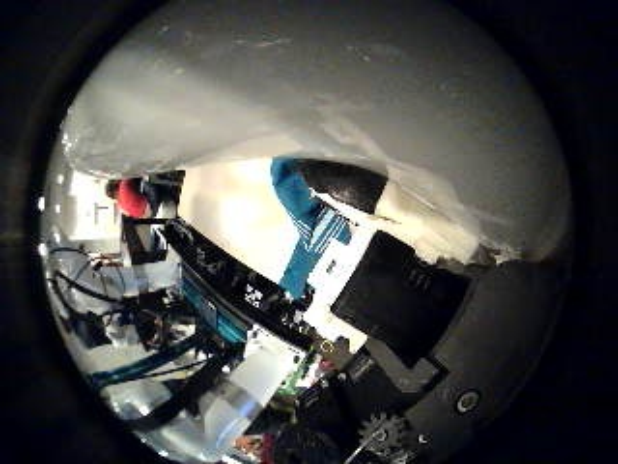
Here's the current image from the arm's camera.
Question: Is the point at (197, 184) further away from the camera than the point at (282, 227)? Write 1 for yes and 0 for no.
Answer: 1

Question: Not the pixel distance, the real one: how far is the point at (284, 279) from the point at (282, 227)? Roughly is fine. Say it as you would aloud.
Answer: eleven centimetres

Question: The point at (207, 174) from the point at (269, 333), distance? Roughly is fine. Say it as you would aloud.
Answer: fifty-two centimetres

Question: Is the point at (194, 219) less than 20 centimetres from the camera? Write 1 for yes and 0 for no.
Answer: 0

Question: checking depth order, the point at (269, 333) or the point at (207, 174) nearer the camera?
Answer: the point at (269, 333)

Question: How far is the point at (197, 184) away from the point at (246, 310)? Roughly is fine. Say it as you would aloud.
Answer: forty-six centimetres

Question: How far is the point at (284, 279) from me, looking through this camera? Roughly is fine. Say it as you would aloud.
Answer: thirty-one centimetres

